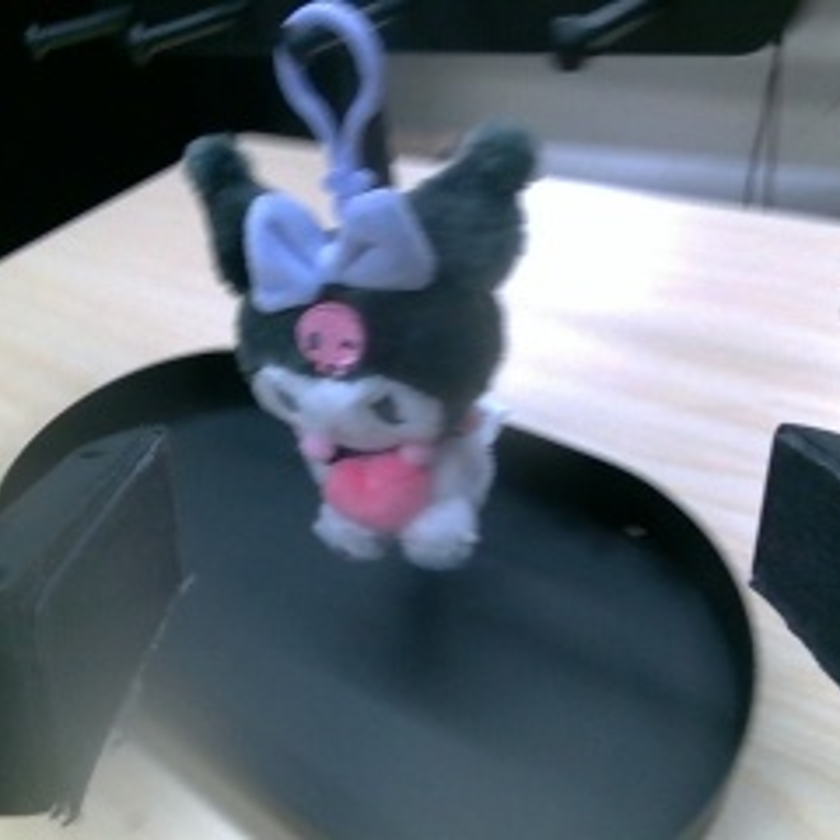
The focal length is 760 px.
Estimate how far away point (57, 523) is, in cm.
7.3
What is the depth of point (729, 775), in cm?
18.6
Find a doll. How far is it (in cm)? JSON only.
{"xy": [369, 313], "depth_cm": 19.0}
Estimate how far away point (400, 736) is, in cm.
23.5
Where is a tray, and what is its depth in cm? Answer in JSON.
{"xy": [502, 698], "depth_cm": 24.0}
